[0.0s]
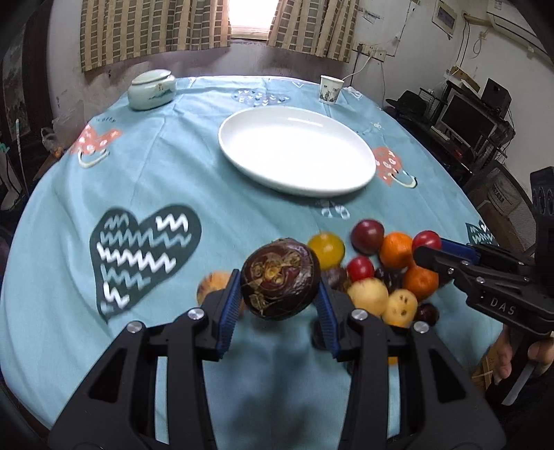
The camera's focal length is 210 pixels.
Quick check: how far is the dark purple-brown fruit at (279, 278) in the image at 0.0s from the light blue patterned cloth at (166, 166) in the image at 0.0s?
Around 26.3 centimetres.
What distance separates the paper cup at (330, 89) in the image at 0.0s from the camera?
Around 52.3 centimetres.
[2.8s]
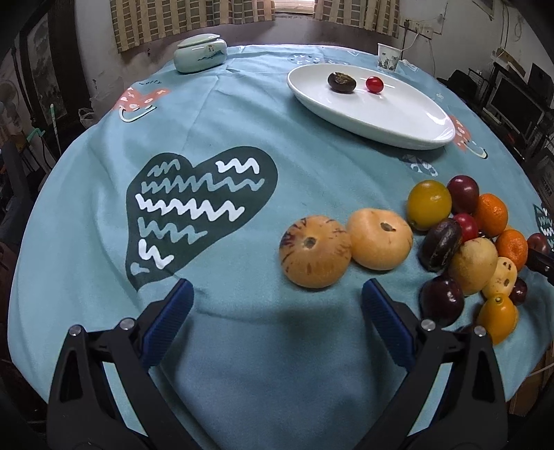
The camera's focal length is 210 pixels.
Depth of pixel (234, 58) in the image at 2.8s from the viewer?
Around 43.8 centimetres.
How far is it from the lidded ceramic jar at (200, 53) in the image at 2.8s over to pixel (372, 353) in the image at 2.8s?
Around 56.4 centimetres.
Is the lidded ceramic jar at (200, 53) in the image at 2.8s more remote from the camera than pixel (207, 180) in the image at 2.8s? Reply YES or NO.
YES.
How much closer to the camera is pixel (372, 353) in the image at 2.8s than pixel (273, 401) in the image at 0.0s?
2.4 centimetres.
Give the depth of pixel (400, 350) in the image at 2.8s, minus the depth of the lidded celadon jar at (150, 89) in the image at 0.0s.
-30.5 centimetres.
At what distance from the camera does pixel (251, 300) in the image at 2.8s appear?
Around 11.9 centimetres.
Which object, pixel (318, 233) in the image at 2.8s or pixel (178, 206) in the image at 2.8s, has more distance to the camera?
Pixel (178, 206) in the image at 2.8s.
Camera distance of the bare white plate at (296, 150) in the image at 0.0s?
Around 34.1 centimetres.
